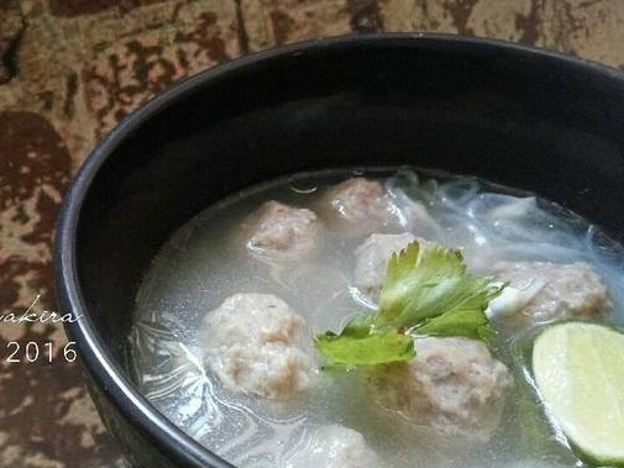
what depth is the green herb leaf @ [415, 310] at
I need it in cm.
29.9 centimeters

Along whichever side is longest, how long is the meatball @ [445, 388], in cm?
3.0 centimeters

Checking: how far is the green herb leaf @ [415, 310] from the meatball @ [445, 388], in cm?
1.9 centimeters

